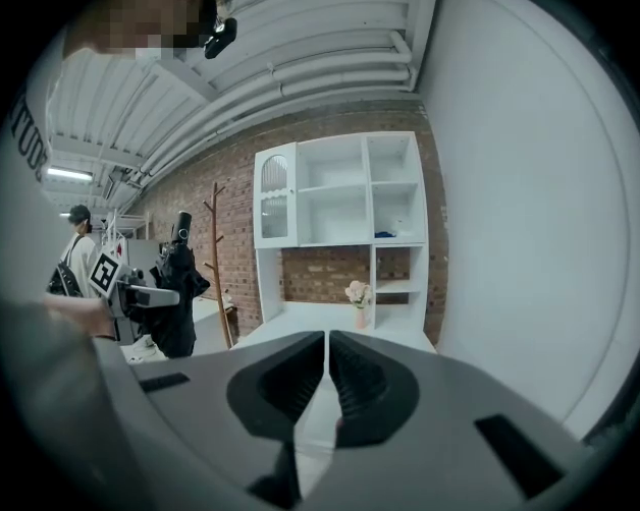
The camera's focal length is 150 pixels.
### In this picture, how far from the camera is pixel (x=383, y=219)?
It's 1.0 m away.

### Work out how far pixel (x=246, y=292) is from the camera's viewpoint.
It's 1.4 m away.

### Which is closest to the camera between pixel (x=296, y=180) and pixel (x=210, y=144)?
Pixel (x=296, y=180) is the nearer one.

